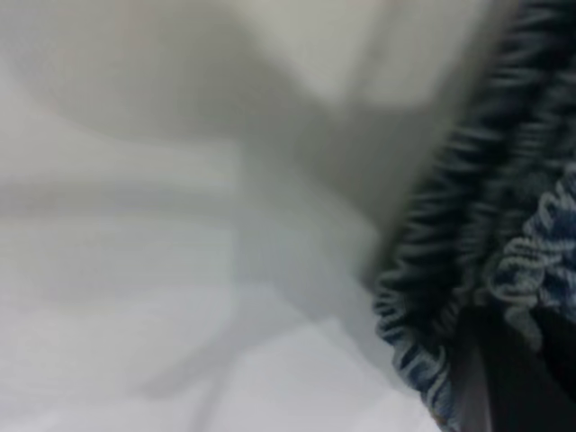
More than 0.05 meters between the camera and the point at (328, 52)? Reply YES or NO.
YES
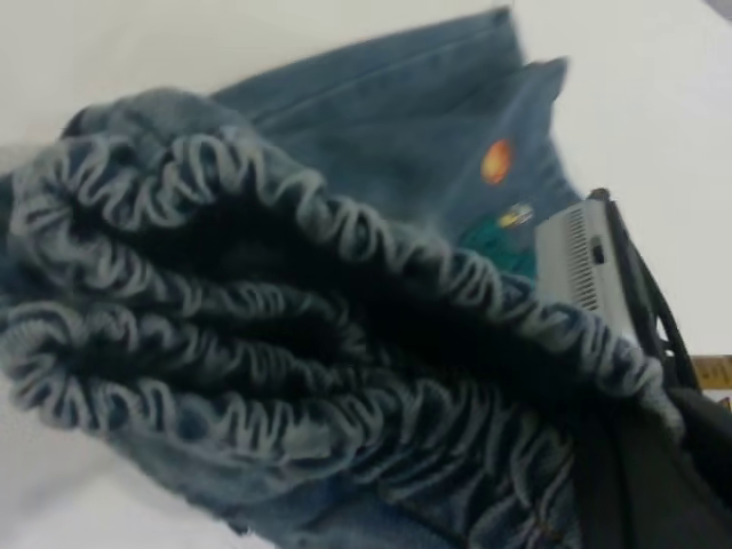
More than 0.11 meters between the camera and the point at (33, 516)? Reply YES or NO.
YES
